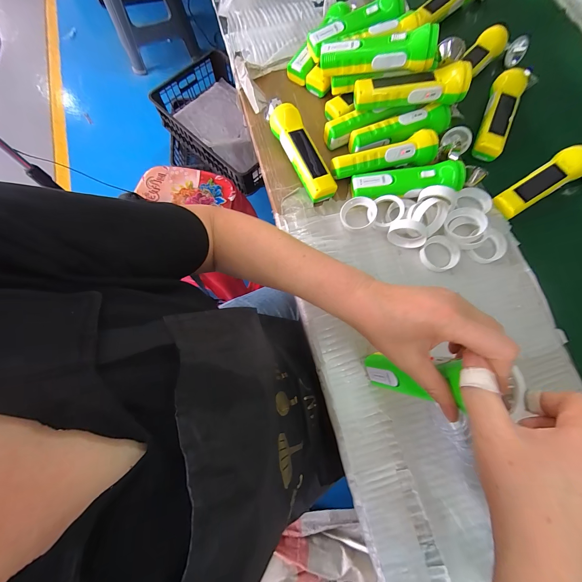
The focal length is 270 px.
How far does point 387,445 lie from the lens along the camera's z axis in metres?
0.337

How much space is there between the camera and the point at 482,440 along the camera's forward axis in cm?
17.9

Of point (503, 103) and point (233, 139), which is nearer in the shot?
point (503, 103)

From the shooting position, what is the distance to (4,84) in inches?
46.93

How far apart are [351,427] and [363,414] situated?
22 millimetres

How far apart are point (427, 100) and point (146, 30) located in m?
1.314

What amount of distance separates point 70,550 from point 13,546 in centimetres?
2.8

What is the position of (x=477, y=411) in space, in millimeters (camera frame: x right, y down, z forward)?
(128, 83, 185)

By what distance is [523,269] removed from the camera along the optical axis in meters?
0.384

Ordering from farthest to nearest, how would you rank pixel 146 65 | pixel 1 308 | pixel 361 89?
pixel 146 65
pixel 361 89
pixel 1 308

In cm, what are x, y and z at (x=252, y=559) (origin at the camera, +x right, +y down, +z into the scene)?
(-2.5, 17.7, 17.7)

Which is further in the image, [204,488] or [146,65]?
[146,65]

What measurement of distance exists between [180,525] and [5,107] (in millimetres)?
1953

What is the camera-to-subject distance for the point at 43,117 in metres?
1.290

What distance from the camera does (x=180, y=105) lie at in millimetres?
1112

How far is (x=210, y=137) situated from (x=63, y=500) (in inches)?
48.72

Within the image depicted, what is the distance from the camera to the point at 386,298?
0.236 metres

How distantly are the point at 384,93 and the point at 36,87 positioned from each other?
1603 mm

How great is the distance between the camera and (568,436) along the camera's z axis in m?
0.161

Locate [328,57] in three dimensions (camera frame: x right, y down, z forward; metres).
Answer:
(0.054, -0.334, 0.385)

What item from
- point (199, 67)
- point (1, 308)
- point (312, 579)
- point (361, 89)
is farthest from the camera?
point (199, 67)

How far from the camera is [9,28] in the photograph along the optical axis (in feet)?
3.471

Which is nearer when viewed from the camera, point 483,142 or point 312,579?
point 483,142
